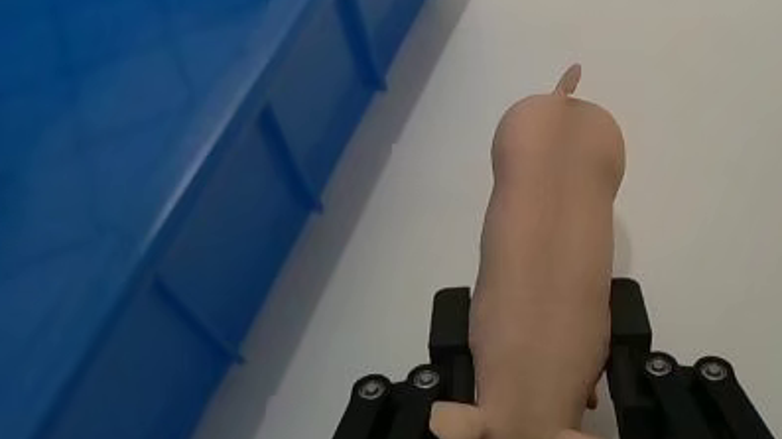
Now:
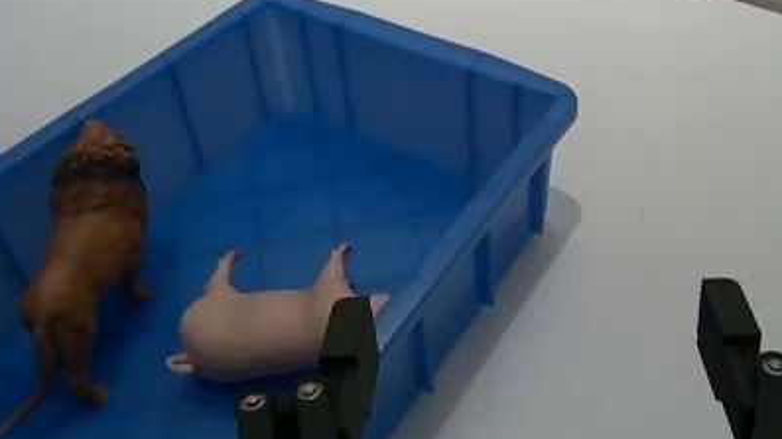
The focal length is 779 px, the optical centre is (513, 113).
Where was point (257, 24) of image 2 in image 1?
out of view
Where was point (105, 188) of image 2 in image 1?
out of view
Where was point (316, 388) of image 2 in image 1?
on the gripper
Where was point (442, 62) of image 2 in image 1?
out of view
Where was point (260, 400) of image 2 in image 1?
on the gripper
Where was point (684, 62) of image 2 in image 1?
out of view
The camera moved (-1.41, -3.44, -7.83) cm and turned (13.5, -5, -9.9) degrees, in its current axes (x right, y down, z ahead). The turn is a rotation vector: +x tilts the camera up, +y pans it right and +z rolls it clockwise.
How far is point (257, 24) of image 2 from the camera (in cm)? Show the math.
Same point in image 1: out of view, so can't triangulate
Depth ≈ 38.2 cm
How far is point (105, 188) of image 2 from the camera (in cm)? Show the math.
Same point in image 1: out of view, so can't triangulate
Depth ≈ 29.3 cm
